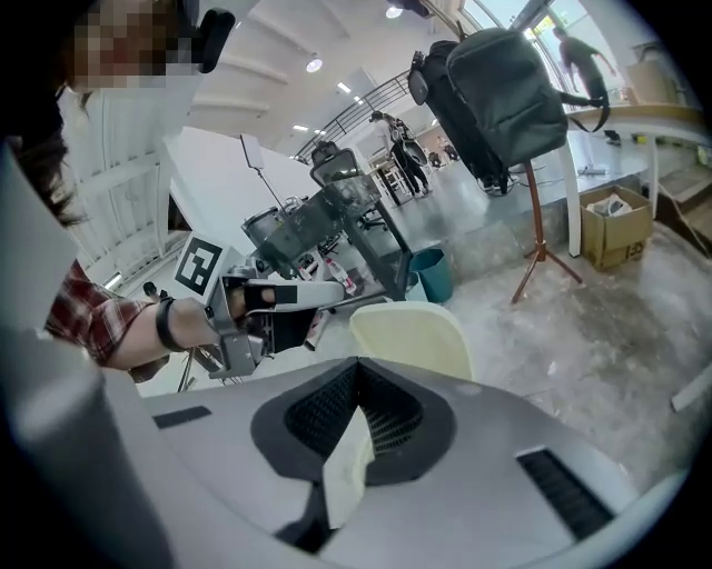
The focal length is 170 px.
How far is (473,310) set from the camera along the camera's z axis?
809mm

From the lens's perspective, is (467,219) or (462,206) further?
(462,206)

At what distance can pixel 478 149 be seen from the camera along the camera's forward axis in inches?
35.88

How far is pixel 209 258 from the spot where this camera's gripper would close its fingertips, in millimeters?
162

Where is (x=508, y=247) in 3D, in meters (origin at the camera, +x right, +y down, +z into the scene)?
(0.921, -0.196, 0.813)

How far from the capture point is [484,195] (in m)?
1.15

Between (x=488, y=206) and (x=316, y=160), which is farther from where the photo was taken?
(x=316, y=160)

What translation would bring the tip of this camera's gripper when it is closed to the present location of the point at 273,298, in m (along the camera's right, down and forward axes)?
(-0.081, -0.033, 0.055)

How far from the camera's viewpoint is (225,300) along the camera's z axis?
0.437 ft

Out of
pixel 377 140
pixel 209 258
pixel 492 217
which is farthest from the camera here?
pixel 377 140

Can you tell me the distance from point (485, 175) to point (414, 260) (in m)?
1.05

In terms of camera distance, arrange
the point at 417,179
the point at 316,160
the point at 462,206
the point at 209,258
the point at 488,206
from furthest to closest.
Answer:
the point at 417,179, the point at 316,160, the point at 462,206, the point at 488,206, the point at 209,258

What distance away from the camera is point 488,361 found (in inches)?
22.27

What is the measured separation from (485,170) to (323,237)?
56.98 inches

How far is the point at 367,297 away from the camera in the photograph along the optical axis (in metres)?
0.86

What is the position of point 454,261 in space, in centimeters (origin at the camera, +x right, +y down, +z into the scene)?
(62.3, -11.4, 99.7)

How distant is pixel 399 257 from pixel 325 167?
131.4 centimetres

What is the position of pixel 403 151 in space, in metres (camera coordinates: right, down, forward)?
(0.661, -1.875, 2.071)

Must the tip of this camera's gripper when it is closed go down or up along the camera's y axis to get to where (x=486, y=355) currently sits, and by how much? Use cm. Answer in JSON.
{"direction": "down", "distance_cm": 28.1}

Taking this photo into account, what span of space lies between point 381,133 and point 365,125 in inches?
155.95

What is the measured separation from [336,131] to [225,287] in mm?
7093

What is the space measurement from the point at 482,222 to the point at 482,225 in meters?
0.04

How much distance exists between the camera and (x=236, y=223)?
1.52 metres

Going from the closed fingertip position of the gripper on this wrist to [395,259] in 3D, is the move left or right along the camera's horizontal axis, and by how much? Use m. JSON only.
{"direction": "right", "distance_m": 0.234}

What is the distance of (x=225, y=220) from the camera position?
141.2 cm

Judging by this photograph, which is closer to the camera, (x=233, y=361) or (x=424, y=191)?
(x=233, y=361)

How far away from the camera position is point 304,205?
0.55 meters
